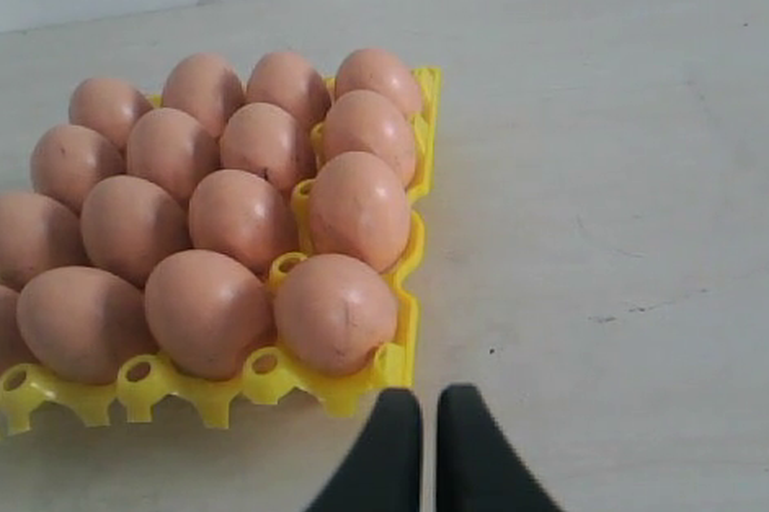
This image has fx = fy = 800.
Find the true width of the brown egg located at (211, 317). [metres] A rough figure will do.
~0.04 metres
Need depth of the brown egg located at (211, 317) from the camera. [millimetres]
~292 millimetres
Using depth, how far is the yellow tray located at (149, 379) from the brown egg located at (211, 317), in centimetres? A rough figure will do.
~3 centimetres
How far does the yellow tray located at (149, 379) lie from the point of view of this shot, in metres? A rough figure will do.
~0.29 metres
